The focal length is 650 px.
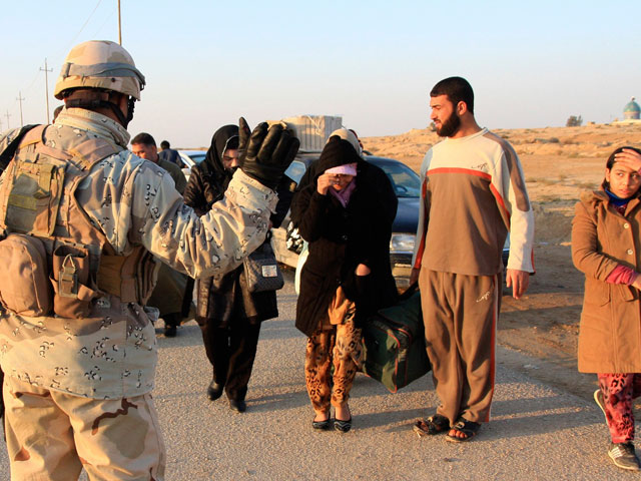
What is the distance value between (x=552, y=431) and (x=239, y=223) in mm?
2930

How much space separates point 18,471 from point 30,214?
3.08 ft

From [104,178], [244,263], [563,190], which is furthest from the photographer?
[563,190]

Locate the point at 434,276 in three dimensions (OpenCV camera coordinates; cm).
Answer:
(72, 22, 411)

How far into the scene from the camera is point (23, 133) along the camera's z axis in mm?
2433

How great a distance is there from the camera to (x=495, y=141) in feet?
12.7

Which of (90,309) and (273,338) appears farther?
(273,338)

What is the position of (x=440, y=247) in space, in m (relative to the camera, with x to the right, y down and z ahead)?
(0.74, 0.04, 4.04)

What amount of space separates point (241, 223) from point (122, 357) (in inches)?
26.4

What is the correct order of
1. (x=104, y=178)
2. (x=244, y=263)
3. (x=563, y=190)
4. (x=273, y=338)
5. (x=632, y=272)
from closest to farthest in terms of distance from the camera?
(x=104, y=178), (x=632, y=272), (x=244, y=263), (x=273, y=338), (x=563, y=190)

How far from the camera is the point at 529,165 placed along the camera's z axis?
32.5 m

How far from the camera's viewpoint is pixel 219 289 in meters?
4.50

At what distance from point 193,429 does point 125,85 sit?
2.59 metres

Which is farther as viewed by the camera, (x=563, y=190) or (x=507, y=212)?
(x=563, y=190)

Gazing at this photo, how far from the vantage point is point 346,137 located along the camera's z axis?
13.1ft

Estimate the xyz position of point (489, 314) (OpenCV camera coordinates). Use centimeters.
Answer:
(103, 45, 398)

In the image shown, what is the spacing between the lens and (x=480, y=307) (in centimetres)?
397

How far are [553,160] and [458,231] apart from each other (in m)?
33.3

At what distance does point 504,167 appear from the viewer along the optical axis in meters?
3.82

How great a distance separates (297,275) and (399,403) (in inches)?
65.9

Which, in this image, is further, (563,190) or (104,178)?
(563,190)

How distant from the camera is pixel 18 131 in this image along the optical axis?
2.49 metres

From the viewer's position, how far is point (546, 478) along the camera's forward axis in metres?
3.51
